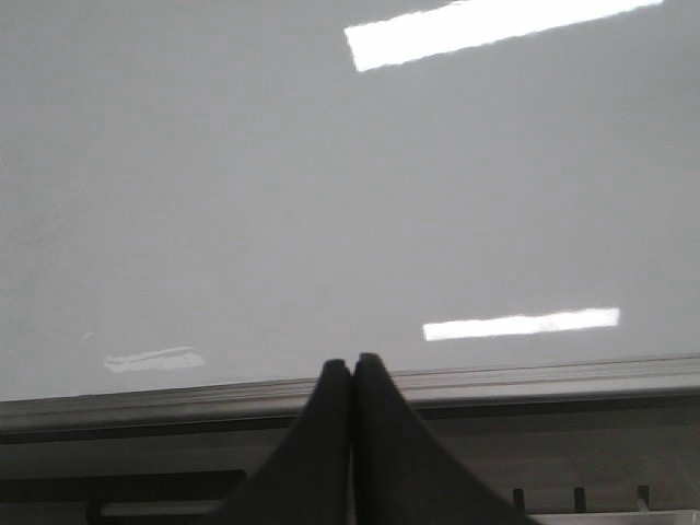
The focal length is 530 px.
Q1. How far is pixel 256,427 from where the picture was taken? Answer in cm. Reply in plain English.
A1. I'd say 33.7 centimetres.

Q2. distance camera pixel 607,321
Answer in cm. Reply in plain English.
A2. About 29.5 centimetres.

Q3. Can you measure pixel 291,371 to pixel 136,186? Answer in cm. Reply in plain English.
A3. About 17.5 centimetres, straight-line.

Q4. camera to pixel 136,186 distance pls
Answer in cm. Reply in plain English.
A4. Looks like 38.2 centimetres.

